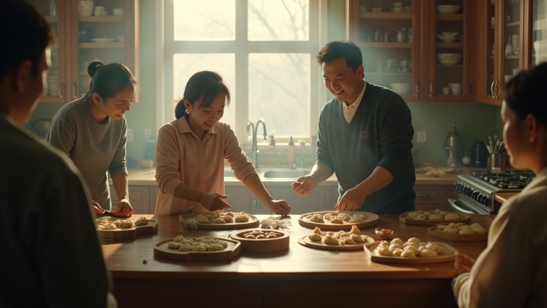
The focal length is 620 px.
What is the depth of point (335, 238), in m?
2.336
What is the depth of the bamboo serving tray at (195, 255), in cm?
214.6
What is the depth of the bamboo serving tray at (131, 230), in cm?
244.5
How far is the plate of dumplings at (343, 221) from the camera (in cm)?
267.6
